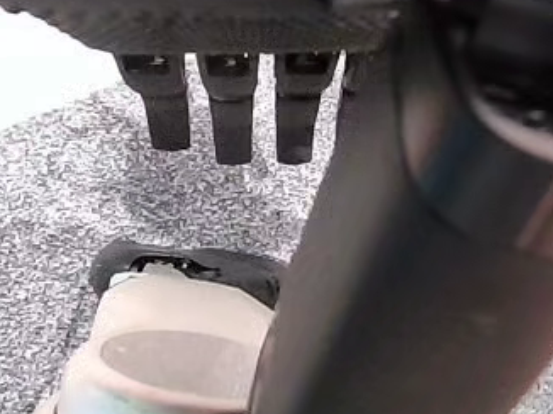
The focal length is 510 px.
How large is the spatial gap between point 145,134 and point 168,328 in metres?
0.293

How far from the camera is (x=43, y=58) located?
45.3 centimetres

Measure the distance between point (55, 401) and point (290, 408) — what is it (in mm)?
140

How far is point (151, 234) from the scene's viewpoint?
46.4 cm

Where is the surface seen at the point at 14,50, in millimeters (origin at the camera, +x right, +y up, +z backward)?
(-238, 143, -447)

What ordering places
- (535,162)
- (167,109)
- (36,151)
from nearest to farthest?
1. (535,162)
2. (167,109)
3. (36,151)

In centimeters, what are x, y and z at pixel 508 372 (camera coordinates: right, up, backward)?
(2.9, -2.1, -6.8)

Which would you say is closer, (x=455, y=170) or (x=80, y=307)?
(x=455, y=170)

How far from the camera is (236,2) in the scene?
2.24 inches

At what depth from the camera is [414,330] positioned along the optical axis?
65 mm

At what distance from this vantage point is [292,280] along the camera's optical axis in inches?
3.41

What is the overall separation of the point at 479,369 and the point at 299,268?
0.029m

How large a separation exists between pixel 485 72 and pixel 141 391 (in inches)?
6.00

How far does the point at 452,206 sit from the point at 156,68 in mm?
102

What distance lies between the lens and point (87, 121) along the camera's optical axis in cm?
45.7

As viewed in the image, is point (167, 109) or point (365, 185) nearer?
point (365, 185)

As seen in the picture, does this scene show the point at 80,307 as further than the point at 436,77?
Yes

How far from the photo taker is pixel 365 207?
62mm

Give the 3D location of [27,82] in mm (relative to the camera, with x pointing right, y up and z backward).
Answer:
(-225, 113, -448)

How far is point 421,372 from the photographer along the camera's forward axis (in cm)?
6.9

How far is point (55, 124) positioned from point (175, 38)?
16.54 inches

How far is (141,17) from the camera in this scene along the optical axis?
6.6 centimetres

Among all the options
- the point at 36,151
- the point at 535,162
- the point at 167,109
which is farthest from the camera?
the point at 36,151
